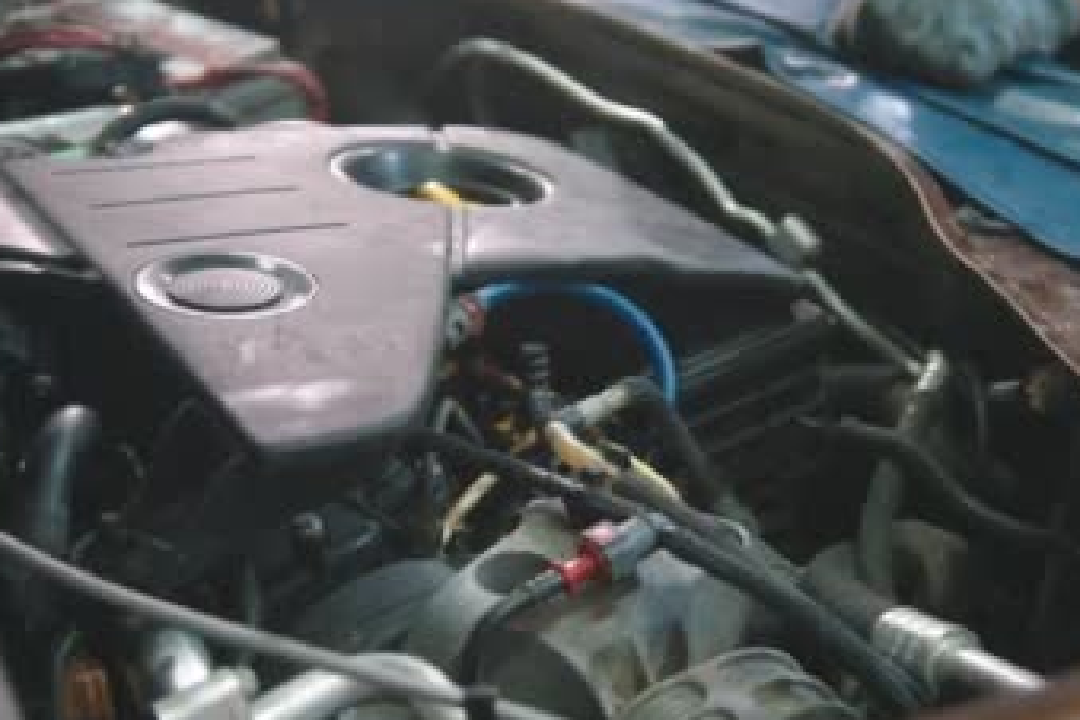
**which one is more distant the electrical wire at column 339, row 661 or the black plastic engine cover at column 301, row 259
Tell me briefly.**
Probably the black plastic engine cover.

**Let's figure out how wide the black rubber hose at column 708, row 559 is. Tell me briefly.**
roughly 0.022 meters

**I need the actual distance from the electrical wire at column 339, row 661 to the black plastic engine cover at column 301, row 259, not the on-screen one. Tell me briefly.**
About 0.373 meters, straight-line.

